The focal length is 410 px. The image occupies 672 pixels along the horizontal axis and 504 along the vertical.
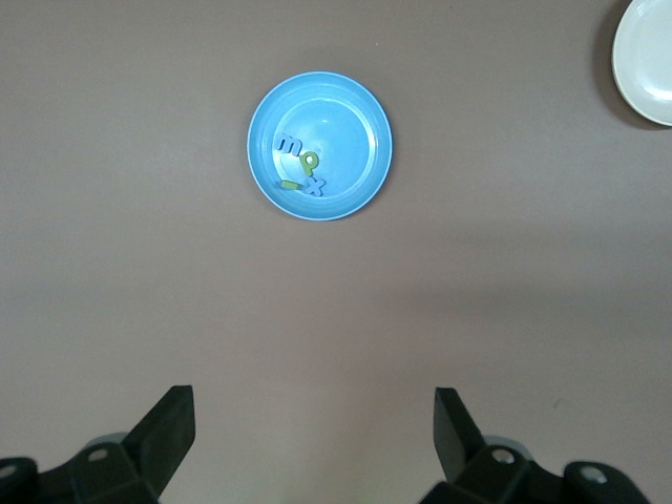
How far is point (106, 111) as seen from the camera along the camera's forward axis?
580 millimetres

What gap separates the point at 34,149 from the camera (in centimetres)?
59.2

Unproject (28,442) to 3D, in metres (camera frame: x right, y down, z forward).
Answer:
(-0.513, 0.308, 0.668)

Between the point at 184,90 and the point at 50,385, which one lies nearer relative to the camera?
the point at 184,90

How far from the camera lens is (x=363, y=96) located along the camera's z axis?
1.789 feet

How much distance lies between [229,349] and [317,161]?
317 millimetres

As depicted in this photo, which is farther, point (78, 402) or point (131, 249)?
point (78, 402)

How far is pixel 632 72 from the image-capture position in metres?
0.535

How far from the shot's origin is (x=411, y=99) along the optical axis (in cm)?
56.5

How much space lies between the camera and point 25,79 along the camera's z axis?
0.576m

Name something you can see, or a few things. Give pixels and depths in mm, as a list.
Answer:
- blue plate (357, 114): 560 mm

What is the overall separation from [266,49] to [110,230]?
1.146 feet

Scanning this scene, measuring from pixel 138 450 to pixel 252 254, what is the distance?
1.645 ft

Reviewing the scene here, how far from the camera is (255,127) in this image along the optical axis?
1.838 ft

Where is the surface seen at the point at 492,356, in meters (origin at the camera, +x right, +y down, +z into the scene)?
(0.235, 0.153, 0.620)

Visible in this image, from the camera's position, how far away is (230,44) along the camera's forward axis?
0.561 m

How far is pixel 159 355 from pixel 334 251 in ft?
1.060

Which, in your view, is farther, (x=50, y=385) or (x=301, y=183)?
(x=50, y=385)
